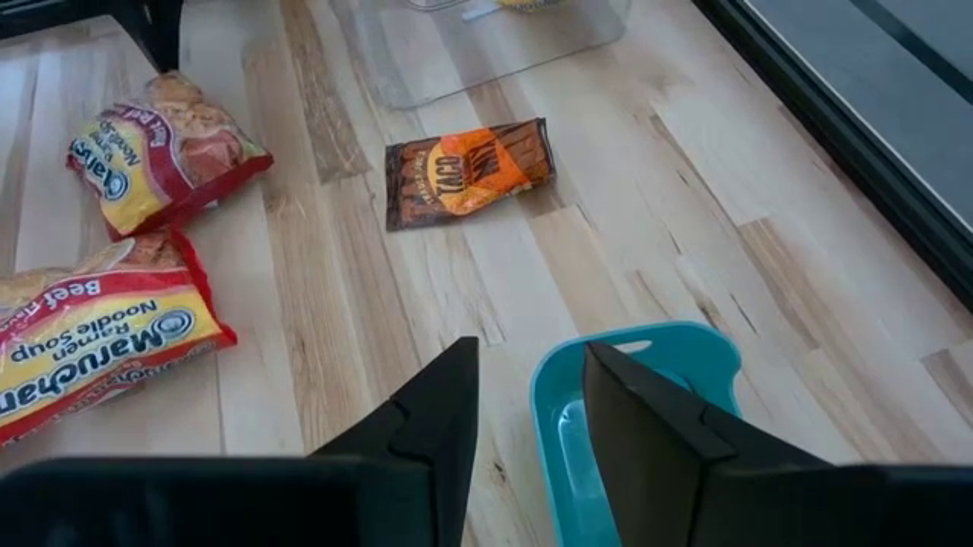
To retreat from the small teal bin at pixel (690,354), should a gripper at the image's centre head right or left in the picture?
left
Could the gripper sweep through the whole left half of the photo and hit the part of the small teal bin at pixel (690,354)?
no
